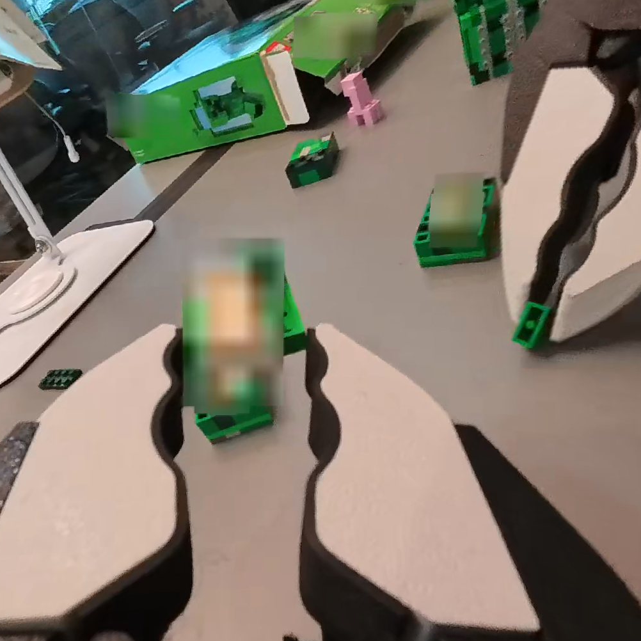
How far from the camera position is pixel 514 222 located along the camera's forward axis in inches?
8.48

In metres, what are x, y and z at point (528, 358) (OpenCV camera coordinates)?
(0.078, 0.017, 0.214)

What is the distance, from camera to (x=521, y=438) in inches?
7.36

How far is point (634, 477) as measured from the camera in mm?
165

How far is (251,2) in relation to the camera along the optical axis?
140.3cm

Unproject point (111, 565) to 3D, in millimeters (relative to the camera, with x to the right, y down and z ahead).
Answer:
(-28, 33, 62)

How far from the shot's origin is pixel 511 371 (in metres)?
0.212

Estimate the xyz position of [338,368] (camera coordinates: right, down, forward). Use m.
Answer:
(0.003, 0.011, 0.110)

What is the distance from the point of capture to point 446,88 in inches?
18.34

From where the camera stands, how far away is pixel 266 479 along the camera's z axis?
20.7cm

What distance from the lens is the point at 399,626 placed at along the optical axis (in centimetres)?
6.3

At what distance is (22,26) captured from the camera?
45.5cm
